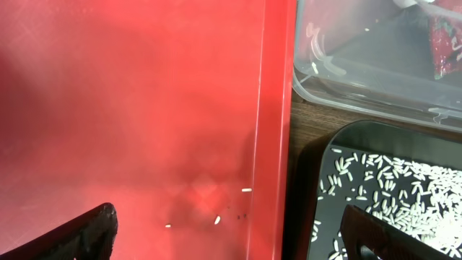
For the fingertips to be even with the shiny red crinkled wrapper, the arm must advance 0.115 metres.
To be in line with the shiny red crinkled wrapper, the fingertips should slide 0.157 metres right.
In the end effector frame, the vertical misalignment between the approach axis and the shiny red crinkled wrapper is 0.069 metres up.
